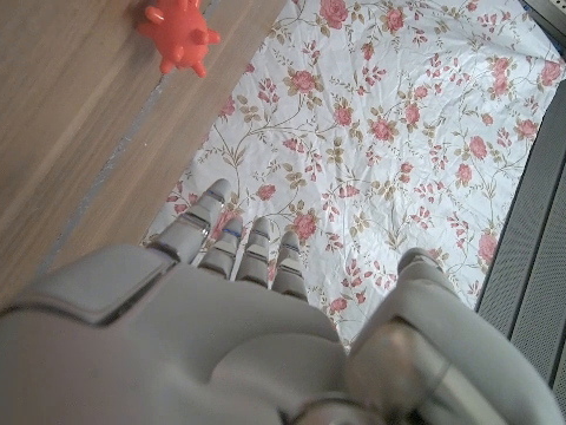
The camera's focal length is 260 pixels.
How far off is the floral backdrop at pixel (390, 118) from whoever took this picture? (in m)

0.720m

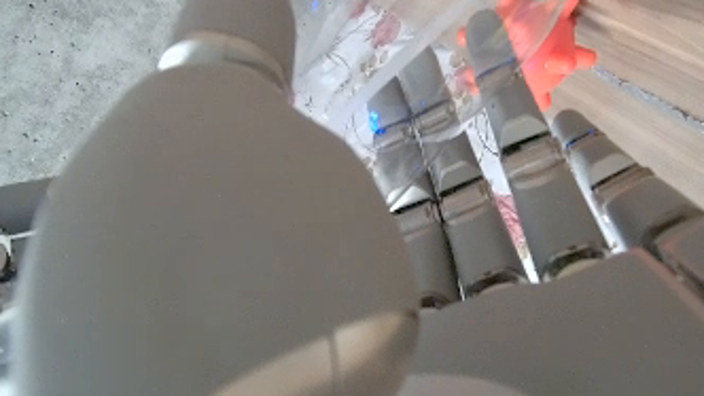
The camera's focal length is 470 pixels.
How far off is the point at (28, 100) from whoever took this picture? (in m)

0.766m

